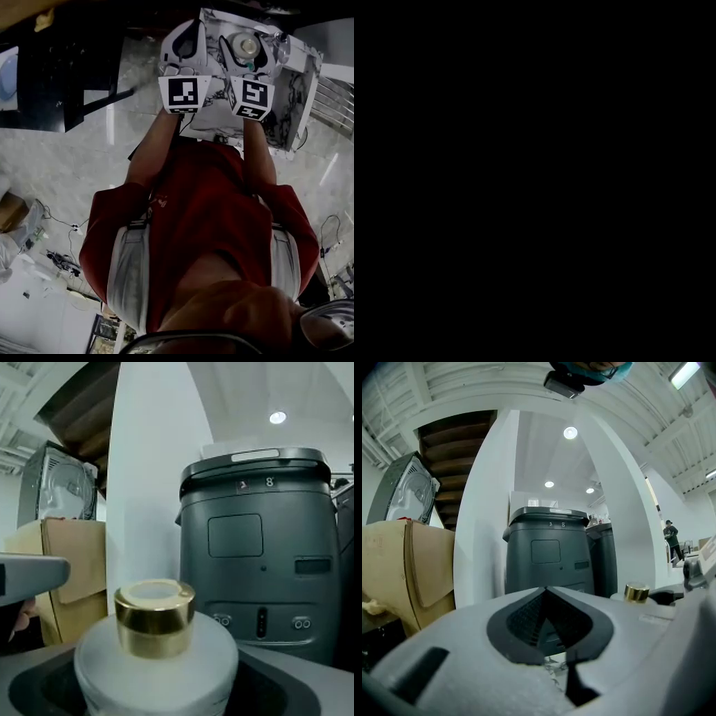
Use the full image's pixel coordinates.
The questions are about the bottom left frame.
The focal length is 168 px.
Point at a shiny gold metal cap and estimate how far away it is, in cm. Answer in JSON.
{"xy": [155, 615], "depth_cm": 6.6}
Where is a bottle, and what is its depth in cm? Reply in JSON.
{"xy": [157, 698], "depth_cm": 5.7}
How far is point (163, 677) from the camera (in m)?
0.065
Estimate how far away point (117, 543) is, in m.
0.568
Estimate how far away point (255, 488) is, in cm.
42.8
